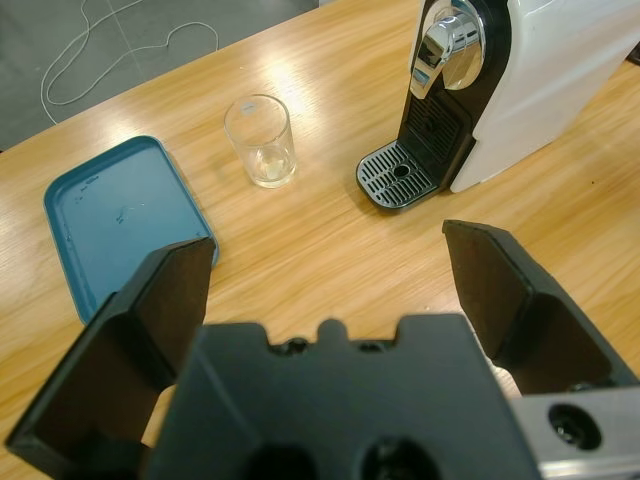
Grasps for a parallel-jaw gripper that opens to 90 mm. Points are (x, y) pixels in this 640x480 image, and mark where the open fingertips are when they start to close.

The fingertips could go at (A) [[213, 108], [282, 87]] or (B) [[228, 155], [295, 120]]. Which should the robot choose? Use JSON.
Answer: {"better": "B", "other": "misses"}

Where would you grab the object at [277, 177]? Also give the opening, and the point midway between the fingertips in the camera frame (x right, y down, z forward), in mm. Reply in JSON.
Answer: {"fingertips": [[223, 145], [296, 122]], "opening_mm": 90, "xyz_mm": [-78, -149, 351]}

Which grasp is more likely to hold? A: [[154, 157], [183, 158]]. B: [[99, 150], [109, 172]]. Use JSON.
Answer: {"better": "B", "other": "slips"}

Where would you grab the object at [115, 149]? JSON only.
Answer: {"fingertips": [[41, 246], [78, 227]]}

